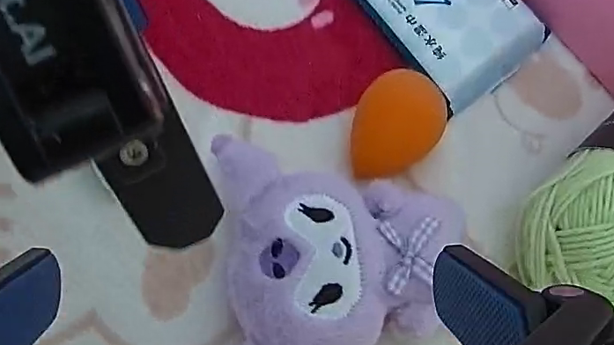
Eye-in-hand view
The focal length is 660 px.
Can I get the width of the orange egg-shaped sponge at (x=400, y=116)? Answer in a sentence. The orange egg-shaped sponge at (x=400, y=116) measures 4.1 cm across.
how far away is the orange egg-shaped sponge at (x=400, y=116) from the purple plush toy at (x=327, y=260)
Reply in plain English. Straight-line distance, the purple plush toy at (x=327, y=260) to the orange egg-shaped sponge at (x=400, y=116): 7.7 cm.
